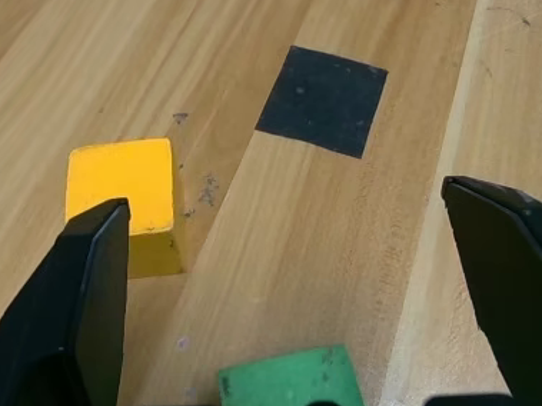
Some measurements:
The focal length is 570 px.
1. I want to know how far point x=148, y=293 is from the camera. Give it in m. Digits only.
0.22
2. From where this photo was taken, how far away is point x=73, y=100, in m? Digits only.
0.26
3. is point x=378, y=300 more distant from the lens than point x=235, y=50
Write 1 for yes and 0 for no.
0
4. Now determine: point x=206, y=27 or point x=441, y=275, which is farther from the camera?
point x=206, y=27
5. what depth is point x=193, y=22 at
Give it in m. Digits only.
0.29
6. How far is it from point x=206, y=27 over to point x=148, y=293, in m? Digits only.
0.15
